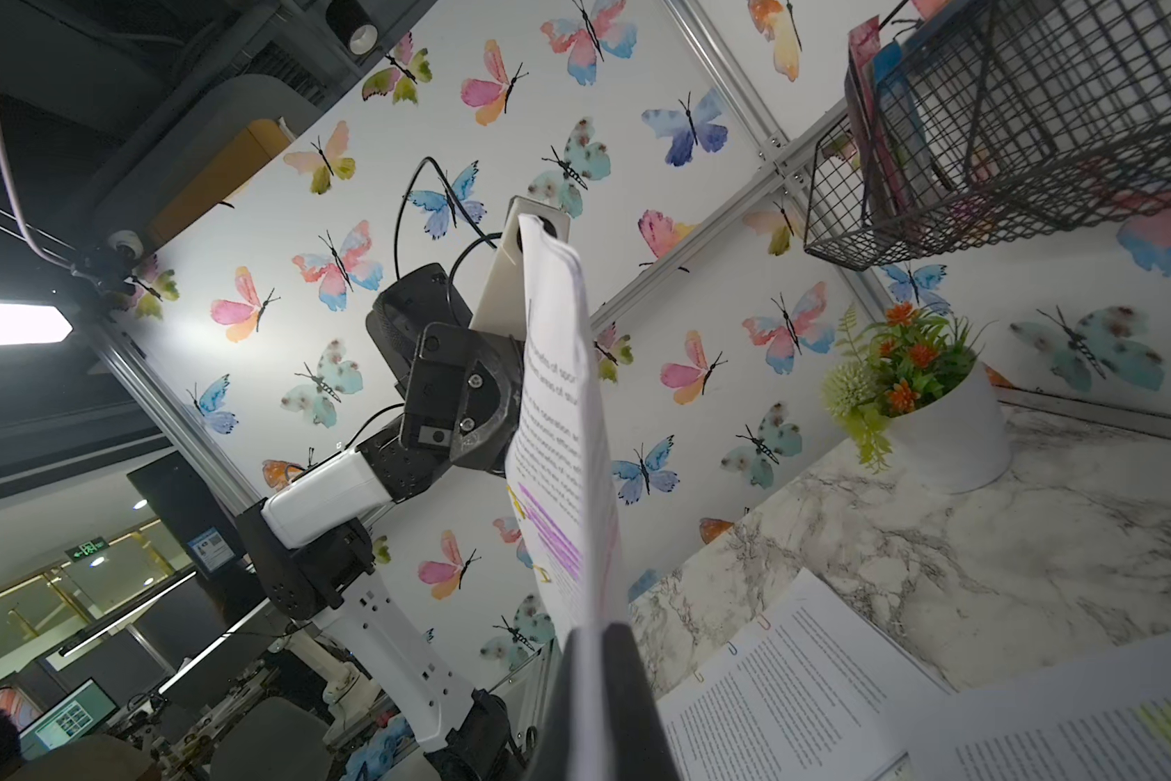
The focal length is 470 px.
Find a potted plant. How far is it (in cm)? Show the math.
Pixel: (910, 397)
Endpoints: (905, 465), (943, 316)
Apparent span = sqrt((943 - 905)**2 + (465 - 316)**2) = 154 px
Physical span ~ 15.3 cm
Distance = focal length * physical span / apparent span = 470 * 15.3 / 154 = 46.7 cm
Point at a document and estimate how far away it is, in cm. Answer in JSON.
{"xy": [785, 718], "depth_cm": 44.1}
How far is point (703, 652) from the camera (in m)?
0.58
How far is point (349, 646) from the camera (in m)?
0.51
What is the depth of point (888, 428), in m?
0.49
